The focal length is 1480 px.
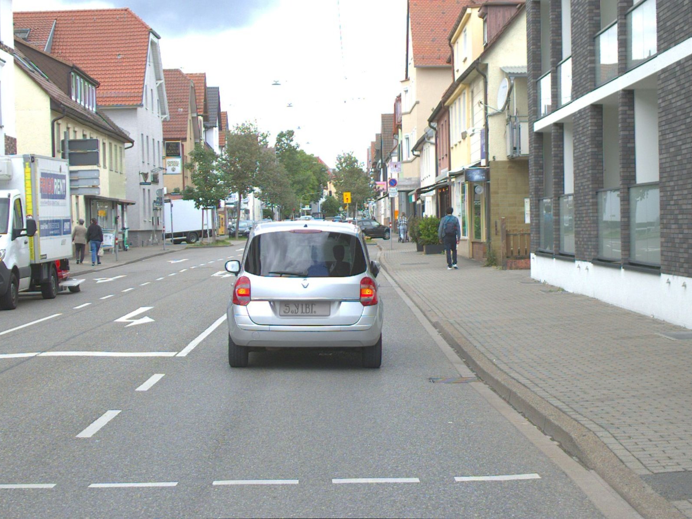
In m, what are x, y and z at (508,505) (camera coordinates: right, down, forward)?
(0.86, 1.30, 7.86)

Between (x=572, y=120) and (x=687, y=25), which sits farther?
(x=572, y=120)

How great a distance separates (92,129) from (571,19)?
3736cm

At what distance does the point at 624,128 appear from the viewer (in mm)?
26195

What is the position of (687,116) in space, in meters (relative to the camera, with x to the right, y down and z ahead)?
(4.33, -1.80, 18.90)

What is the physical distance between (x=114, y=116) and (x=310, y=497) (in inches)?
2572

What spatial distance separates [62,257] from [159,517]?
75.6ft

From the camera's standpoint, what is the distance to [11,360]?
16.7 m

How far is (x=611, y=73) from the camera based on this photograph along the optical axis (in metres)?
25.1

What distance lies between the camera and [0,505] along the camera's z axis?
796 cm

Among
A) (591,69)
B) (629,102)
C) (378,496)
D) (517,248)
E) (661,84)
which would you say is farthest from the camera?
(517,248)

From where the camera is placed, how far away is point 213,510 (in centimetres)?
783

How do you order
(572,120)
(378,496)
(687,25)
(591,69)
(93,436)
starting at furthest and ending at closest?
(572,120) → (591,69) → (687,25) → (93,436) → (378,496)

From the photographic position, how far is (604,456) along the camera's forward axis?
9042 millimetres

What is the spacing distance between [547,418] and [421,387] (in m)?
3.29

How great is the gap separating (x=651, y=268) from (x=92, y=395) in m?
10.4

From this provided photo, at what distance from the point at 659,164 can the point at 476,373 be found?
8005 millimetres

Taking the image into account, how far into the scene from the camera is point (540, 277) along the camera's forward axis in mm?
33903

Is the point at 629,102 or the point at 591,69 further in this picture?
the point at 591,69

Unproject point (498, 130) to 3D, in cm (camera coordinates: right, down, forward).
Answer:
(432, -362, 4209)

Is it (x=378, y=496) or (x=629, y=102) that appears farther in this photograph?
(x=629, y=102)

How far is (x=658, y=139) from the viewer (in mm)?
22457

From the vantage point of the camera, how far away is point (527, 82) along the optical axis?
4065cm
